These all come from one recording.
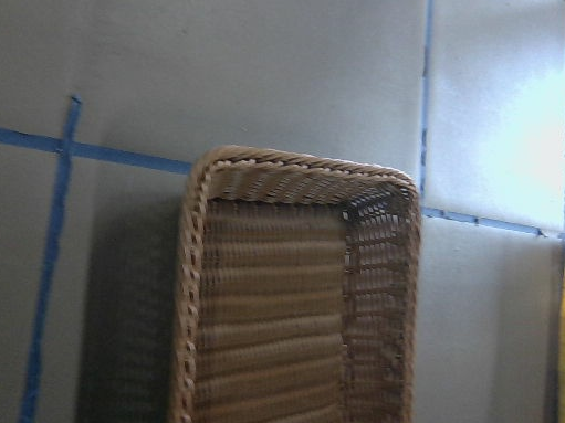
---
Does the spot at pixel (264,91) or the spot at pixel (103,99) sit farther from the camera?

The spot at pixel (264,91) sits farther back.

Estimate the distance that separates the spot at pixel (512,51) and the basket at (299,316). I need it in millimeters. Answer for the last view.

Close to 547 millimeters.

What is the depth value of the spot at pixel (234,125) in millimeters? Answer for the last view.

Roughly 438 millimeters from the viewpoint.

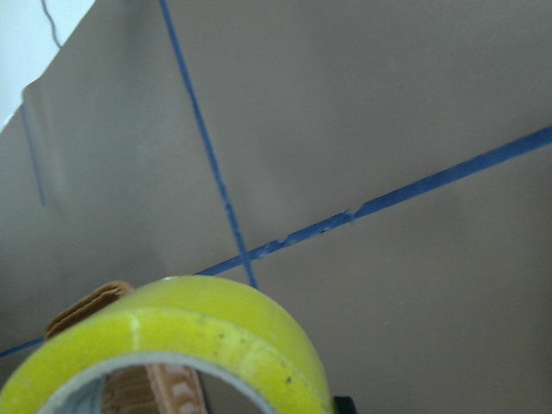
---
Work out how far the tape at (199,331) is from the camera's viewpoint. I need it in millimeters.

The camera is 104 millimeters from the tape at (199,331).

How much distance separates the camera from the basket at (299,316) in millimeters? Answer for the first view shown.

Around 471 millimeters.

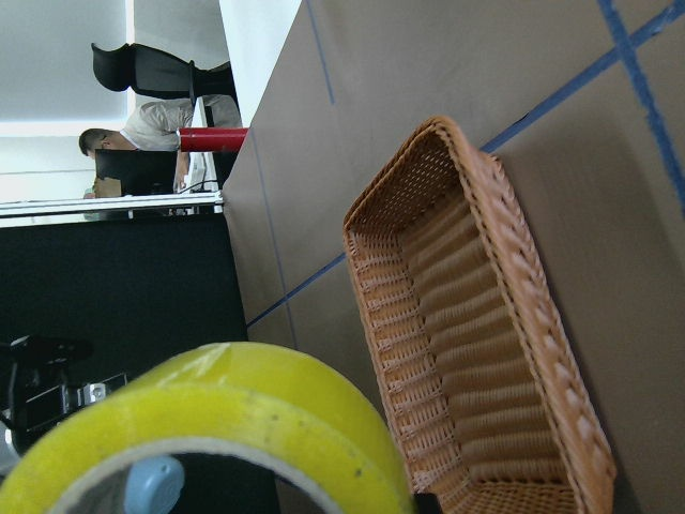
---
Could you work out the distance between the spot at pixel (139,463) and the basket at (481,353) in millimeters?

It comes to 410 millimeters.

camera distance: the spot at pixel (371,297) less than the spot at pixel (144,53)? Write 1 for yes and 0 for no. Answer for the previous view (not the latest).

1

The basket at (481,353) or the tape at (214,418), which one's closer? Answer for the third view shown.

The tape is the nearer one.

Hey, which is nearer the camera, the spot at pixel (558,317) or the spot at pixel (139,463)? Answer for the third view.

Should be the spot at pixel (139,463).

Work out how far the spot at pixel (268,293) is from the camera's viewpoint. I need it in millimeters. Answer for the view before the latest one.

I'd say 382 millimeters.

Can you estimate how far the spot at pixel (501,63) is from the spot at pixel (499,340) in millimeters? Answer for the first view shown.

It's about 391 millimeters.

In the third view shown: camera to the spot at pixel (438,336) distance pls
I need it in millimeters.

Roughly 533 millimeters from the viewpoint.

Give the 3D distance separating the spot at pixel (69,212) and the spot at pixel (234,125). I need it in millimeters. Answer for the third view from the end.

That's roughly 158 millimeters.

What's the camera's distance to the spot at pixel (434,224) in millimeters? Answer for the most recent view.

Around 516 millimeters.

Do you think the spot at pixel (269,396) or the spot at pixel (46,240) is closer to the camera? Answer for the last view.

I'd say the spot at pixel (269,396).

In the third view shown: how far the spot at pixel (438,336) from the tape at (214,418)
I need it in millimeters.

About 451 millimeters, straight-line.

